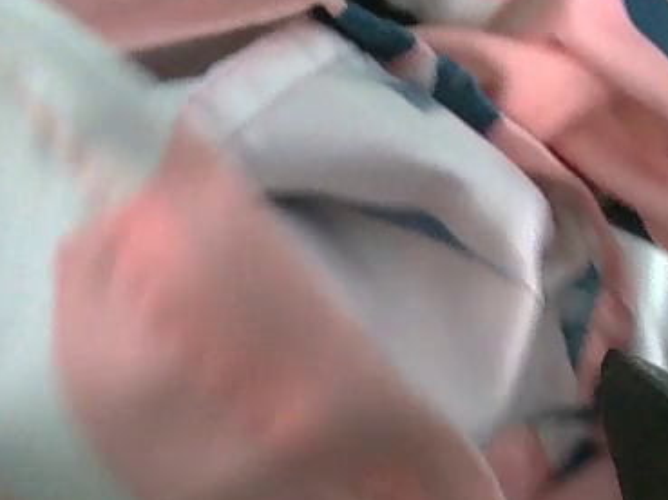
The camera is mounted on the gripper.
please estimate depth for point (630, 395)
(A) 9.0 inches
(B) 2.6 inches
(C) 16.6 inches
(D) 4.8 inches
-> D
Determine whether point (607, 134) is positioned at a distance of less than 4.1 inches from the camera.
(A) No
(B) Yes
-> A
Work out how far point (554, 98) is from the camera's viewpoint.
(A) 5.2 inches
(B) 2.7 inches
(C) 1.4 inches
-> A
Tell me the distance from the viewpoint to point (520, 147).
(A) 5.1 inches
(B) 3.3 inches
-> A
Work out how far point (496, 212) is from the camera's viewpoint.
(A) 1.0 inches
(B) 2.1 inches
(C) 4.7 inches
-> C
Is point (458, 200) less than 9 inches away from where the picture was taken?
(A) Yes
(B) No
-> A
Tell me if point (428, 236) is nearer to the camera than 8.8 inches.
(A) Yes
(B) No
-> A
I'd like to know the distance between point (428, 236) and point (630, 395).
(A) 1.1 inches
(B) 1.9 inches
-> B
